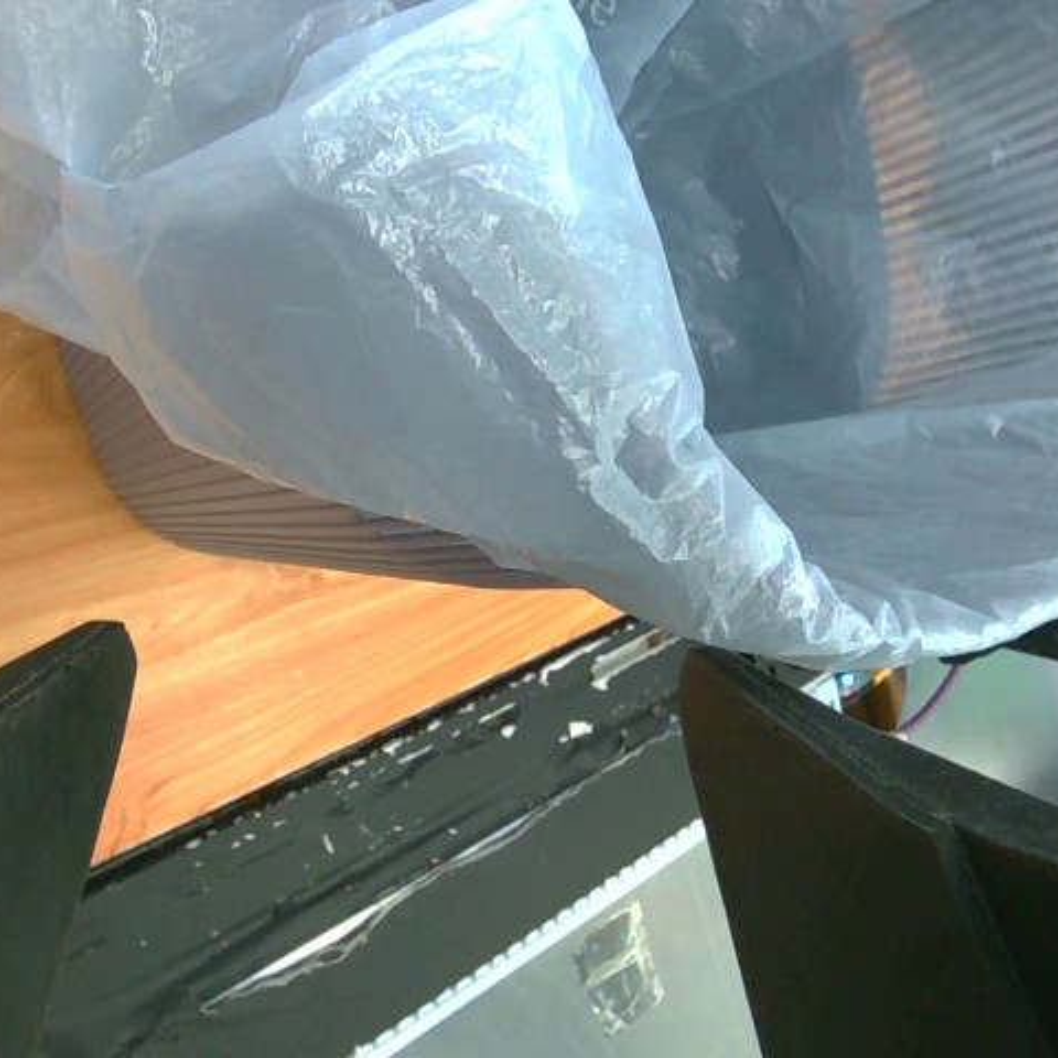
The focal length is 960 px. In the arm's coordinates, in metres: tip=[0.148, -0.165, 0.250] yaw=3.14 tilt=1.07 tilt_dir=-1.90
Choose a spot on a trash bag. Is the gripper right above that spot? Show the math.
Trash bag: pixel (913, 336)
Going straight down, the gripper lands at: (79, 640)
Gap right in the picture: about 0.175 m
Gap up in the picture: about 0.089 m
Picture right, in the arm's axes = (cos(yaw), sin(yaw)) = (cos(3.14), sin(3.14)) = (-1.000, 0.002)
Picture up, in the arm's axes = (-sin(yaw), cos(yaw)) = (-0.002, -1.000)
Move = gap right * picture right + gap up * picture up = 0.175 * (-1.000, 0.002) + 0.089 * (-0.002, -1.000) = (-0.175, -0.089) m
Target = tip + move = (0.148, -0.165) + (-0.175, -0.089) = (-0.027, -0.254) m
Distance to move = sqrt((-0.175)^2 + (-0.089)^2) = 0.196 m
Lined up (within 0.02 m)? 0.196 >= 0.02, so no
